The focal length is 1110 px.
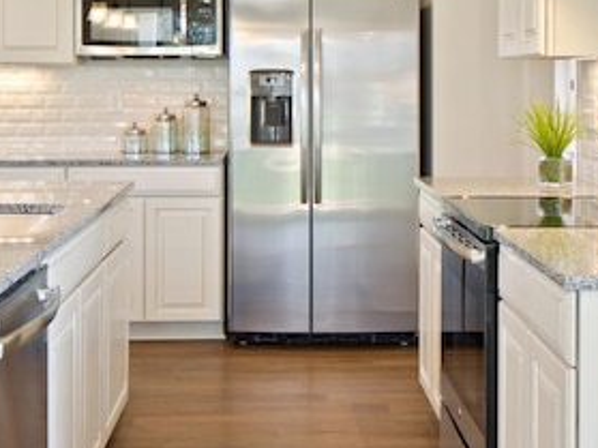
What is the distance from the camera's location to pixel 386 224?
5447 mm

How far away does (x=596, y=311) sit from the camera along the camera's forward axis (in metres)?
2.21

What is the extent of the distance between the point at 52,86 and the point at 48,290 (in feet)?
12.0

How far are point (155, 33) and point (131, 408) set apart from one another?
210 cm

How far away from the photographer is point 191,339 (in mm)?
5633

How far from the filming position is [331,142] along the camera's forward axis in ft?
17.7

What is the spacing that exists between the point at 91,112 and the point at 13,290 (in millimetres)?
3813

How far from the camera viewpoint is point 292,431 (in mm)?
4089

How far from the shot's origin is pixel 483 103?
5.49 metres

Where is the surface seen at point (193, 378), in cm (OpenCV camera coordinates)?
(-46, 67, 486)

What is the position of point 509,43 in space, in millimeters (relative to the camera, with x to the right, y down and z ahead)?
(818, -708, 4436)

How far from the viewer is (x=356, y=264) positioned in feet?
17.9

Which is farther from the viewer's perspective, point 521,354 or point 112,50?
point 112,50

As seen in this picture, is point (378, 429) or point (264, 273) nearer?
point (378, 429)

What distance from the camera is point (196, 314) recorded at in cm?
555

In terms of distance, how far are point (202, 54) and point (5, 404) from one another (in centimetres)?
368

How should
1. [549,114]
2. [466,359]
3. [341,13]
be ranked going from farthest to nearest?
[341,13], [549,114], [466,359]

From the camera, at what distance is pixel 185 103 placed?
19.5 ft

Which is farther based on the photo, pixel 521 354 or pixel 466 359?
pixel 466 359

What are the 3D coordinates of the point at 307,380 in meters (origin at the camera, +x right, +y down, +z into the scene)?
(0.03, 0.67, 4.84)

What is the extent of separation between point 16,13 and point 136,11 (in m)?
0.62

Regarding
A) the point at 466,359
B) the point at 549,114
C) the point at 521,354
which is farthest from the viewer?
the point at 549,114

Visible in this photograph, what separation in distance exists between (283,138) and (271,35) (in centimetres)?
50
